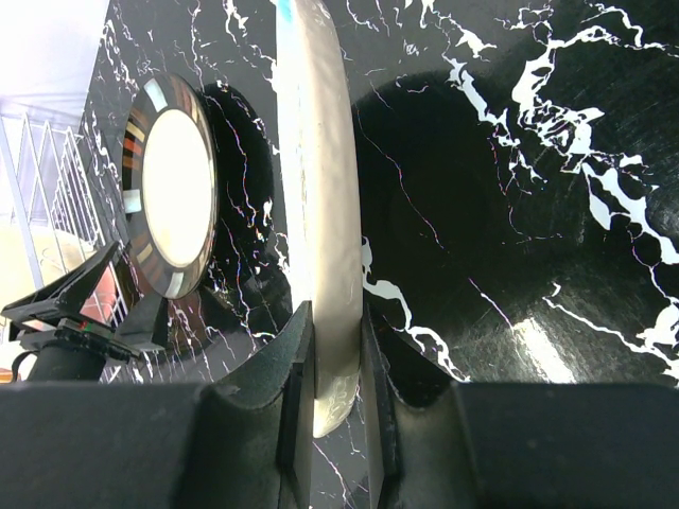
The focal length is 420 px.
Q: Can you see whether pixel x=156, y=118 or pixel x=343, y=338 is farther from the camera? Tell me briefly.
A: The farther one is pixel x=156, y=118.
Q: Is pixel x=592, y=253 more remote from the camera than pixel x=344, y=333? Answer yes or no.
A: Yes.
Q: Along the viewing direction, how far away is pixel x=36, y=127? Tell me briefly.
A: Approximately 63.0 cm.
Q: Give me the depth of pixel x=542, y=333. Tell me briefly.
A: Pixel x=542, y=333 sits about 20.1 cm away.
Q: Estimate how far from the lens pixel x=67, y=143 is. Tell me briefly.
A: Estimated at 67.8 cm.
